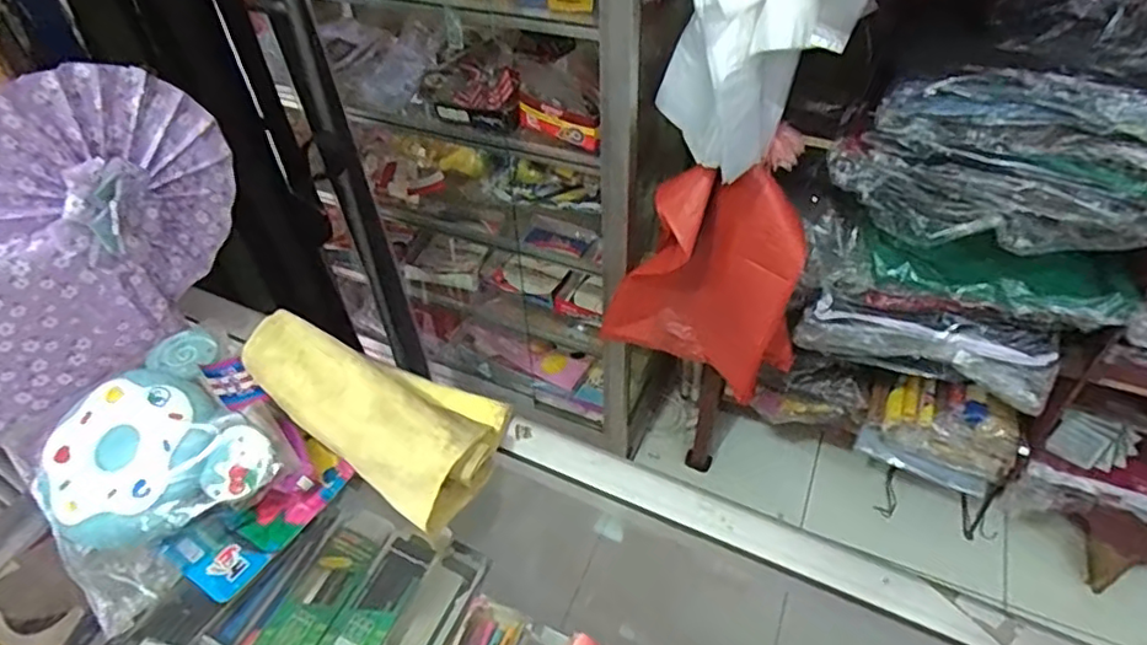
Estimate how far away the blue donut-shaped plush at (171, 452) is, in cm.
42.5
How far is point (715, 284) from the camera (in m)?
1.073
